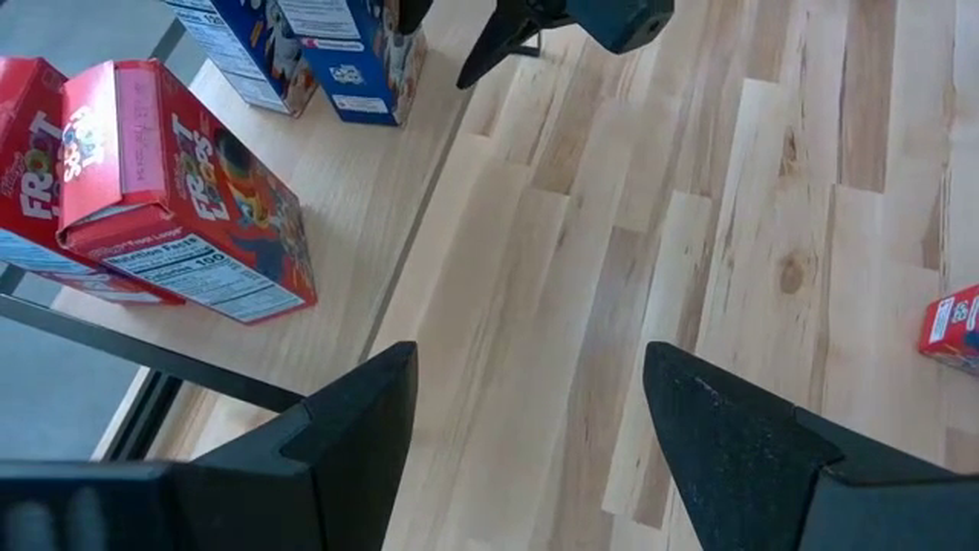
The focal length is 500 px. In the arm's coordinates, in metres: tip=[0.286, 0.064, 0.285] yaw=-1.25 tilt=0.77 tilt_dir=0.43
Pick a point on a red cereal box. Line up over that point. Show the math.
Red cereal box: at (32, 81)
Spot straight below the gripper: (549, 458)
Error right in the image ≈ -0.200 m
Error up in the image ≈ 0.128 m
Image right, in the arm's axes = (cos(yaw), sin(yaw)) = (cos(-1.25), sin(-1.25)) = (0.315, -0.949)
Image up, in the arm's axes = (-sin(yaw), cos(yaw)) = (0.949, 0.315)
Move = error right × image right + error up × image up = -0.200 × (0.315, -0.949) + 0.128 × (0.949, 0.315) = (0.058, 0.230) m
New position = tip + move = (0.286, 0.064) + (0.058, 0.230) = (0.344, 0.294) m
Distance to move = √(0.058² + 0.230²) = 0.237 m
Already lined up (within 0.02 m)? 0.237 ≥ 0.02, so no
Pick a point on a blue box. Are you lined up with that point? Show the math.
Blue box: at (364, 58)
Spot straight below the gripper: (549, 458)
Error right in the image ≈ -0.087 m
Error up in the image ≈ 0.190 m
Image right, in the arm's axes = (cos(yaw), sin(yaw)) = (cos(-1.25), sin(-1.25)) = (0.315, -0.949)
Image up, in the arm's axes = (-sin(yaw), cos(yaw)) = (0.949, 0.315)
Move = error right × image right + error up × image up = -0.087 × (0.315, -0.949) + 0.190 × (0.949, 0.315) = (0.153, 0.142) m
New position = tip + move = (0.286, 0.064) + (0.153, 0.142) = (0.439, 0.206) m
Distance to move = √(0.153² + 0.142²) = 0.209 m
Lined up (within 0.02 m)? 0.209 ≥ 0.02, so no
